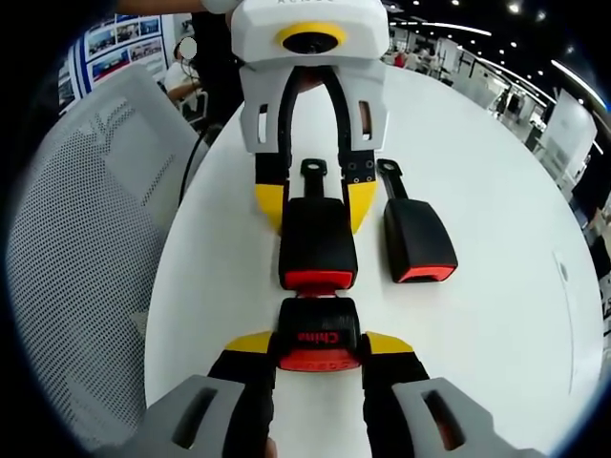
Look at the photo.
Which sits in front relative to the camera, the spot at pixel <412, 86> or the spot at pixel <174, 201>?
Looks like the spot at pixel <174, 201>.
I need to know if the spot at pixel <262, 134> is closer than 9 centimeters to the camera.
no
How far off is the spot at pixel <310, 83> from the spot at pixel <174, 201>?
Somewhere around 20.8 centimeters.
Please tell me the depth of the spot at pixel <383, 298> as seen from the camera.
The camera is 14.5 centimeters from the spot at pixel <383, 298>.
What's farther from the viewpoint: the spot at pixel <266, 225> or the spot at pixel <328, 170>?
I'd go with the spot at pixel <328, 170>.
